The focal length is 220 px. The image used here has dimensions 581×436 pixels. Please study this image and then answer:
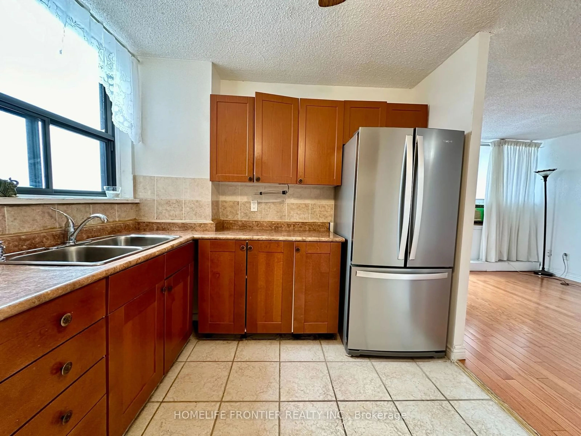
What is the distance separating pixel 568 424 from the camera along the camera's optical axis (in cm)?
127

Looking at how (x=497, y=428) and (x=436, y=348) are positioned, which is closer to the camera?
(x=497, y=428)

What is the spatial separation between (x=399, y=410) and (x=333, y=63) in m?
2.66

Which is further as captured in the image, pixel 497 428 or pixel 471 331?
pixel 471 331

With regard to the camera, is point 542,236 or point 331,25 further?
point 542,236

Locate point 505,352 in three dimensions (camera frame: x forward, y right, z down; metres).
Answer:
(1.89, 1.82, 1.13)

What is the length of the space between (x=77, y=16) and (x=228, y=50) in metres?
0.97

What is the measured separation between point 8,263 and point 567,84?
15.0 feet

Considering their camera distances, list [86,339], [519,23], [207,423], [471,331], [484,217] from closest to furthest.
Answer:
[86,339], [207,423], [519,23], [471,331], [484,217]

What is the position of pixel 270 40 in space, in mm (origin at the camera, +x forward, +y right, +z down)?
(1790, -163, -1417)

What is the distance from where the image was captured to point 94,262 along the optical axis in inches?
49.2

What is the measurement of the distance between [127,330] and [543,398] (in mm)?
2526

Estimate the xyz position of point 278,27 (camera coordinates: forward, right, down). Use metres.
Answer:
(1.66, -0.09, -1.41)

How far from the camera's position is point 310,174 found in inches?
85.4

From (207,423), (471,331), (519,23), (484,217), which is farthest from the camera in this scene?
(484,217)

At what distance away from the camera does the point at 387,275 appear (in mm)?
1724

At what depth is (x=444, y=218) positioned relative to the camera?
5.55 feet

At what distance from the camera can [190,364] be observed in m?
1.67

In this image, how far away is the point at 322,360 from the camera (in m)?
1.76

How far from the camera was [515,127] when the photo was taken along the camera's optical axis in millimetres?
3498

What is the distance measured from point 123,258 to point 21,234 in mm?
598

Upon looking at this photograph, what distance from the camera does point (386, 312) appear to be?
1757 mm

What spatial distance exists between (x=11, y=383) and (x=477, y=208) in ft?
18.7
